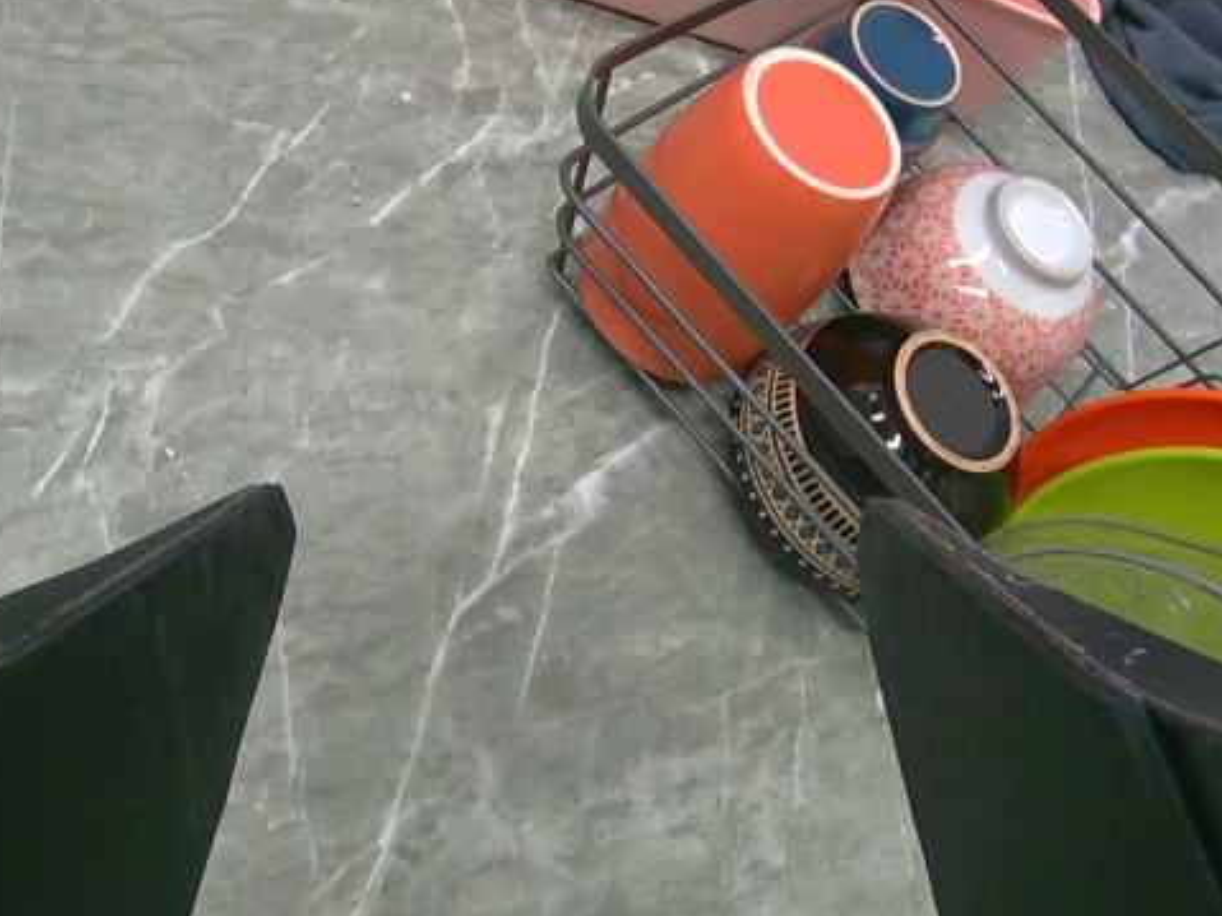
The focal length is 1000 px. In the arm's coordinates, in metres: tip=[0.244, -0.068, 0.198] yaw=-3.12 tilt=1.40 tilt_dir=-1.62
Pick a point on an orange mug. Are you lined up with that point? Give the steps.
Orange mug: pixel (781, 162)
Where the gripper would land if lowered vertically: (351, 727)
Error right in the picture ≈ 0.081 m
Error up in the picture ≈ 0.145 m
Picture right, in the arm's axes = (cos(yaw), sin(yaw)) = (cos(-3.12), sin(-3.12)) = (-1.000, -0.022)
Picture up, in the arm's axes = (-sin(yaw), cos(yaw)) = (0.022, -1.000)
Move = error right × picture right + error up × picture up = 0.081 × (-1.000, -0.022) + 0.145 × (0.022, -1.000) = (-0.078, -0.147) m
New position = tip + move = (0.244, -0.068) + (-0.078, -0.147) = (0.166, -0.215) m
Length of the move = √((-0.078)² + (-0.147)²) = 0.166 m
Lined up (within 0.02 m)? 0.166 ≥ 0.02, so no
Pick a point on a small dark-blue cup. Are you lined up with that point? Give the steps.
Small dark-blue cup: pixel (883, 44)
Where the gripper would land if lowered vertically: (351, 727)
Error right in the picture ≈ 0.146 m
Error up in the picture ≈ 0.244 m
Picture right, in the arm's axes = (cos(yaw), sin(yaw)) = (cos(-3.12), sin(-3.12)) = (-1.000, -0.022)
Picture up, in the arm's axes = (-sin(yaw), cos(yaw)) = (0.022, -1.000)
Move = error right × picture right + error up × picture up = 0.146 × (-1.000, -0.022) + 0.244 × (0.022, -1.000) = (-0.141, -0.247) m
New position = tip + move = (0.244, -0.068) + (-0.141, -0.247) = (0.103, -0.315) m
Length of the move = √((-0.141)² + (-0.247)²) = 0.284 m
Lined up (within 0.02 m)? 0.284 ≥ 0.02, so no
